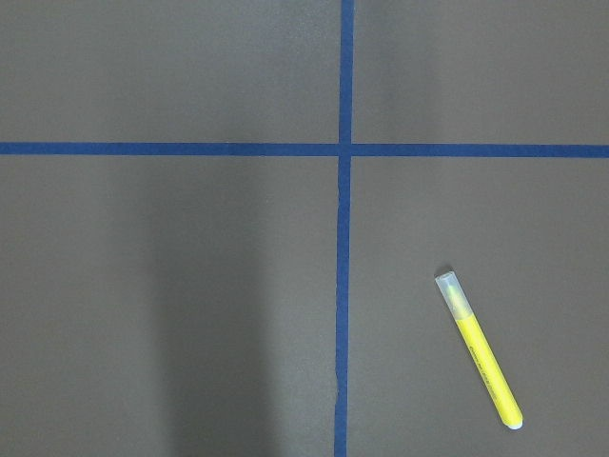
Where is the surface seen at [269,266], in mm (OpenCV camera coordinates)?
(-28, 32, 357)

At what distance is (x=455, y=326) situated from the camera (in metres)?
0.356

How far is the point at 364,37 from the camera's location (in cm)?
34.7

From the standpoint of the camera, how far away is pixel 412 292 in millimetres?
355

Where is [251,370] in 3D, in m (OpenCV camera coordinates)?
(-0.044, 0.118, 0.361)

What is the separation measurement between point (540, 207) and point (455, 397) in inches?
6.63

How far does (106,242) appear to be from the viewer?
35.9 centimetres

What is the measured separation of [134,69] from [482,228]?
0.307 meters

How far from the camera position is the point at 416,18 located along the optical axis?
1.132 feet

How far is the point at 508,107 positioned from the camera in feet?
1.138

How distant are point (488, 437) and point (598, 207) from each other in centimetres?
20.7

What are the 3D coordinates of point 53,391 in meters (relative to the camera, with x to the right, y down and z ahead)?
(-0.210, 0.138, 0.365)

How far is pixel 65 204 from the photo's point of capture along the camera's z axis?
35.8cm

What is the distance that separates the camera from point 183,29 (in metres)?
0.350

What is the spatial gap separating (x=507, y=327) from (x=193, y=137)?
29.6 cm

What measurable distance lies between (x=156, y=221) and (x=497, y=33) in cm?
30.9

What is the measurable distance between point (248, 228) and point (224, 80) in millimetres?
120

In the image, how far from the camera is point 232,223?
0.356 meters
